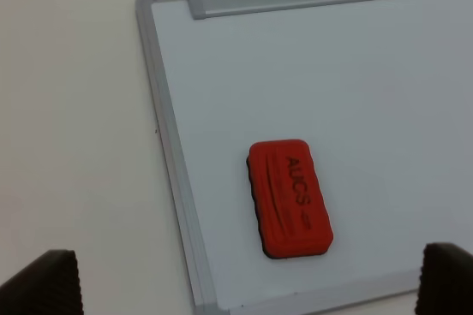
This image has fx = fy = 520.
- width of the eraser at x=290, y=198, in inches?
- 2.3 inches
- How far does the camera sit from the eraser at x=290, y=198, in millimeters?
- 443 millimeters
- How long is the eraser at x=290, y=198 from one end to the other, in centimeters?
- 10.8 centimeters
